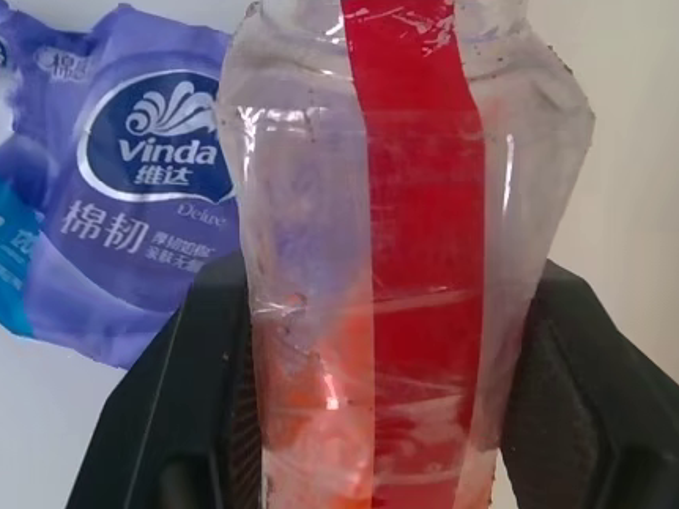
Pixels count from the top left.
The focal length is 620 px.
Distance of pixel (x=267, y=118) relative to the orange-red drink near (x=323, y=475)?
(a) 0.045 m
(b) 0.073 m
=> (a)
What depth does the camera see pixel (x=352, y=92) at?
(a) 0.038 m
(b) 0.014 m
(c) 0.063 m
(d) 0.023 m
=> (c)
How far does the orange-red drink near (x=323, y=475) lie from the point of view of this shot?
(a) 0.080 m
(b) 0.057 m
=> (a)
Pixel (x=284, y=367) is how far from pixel (x=60, y=128)?
(a) 0.489 m
(b) 0.248 m
=> (a)
Can you see whether pixel (x=328, y=155) or pixel (x=60, y=128) is farther from the camera?
(a) pixel (x=60, y=128)
(b) pixel (x=328, y=155)
=> (a)
what depth is pixel (x=284, y=367) at
(a) 0.074 m
(b) 0.255 m
(c) 0.138 m
(d) 0.471 m
=> (a)
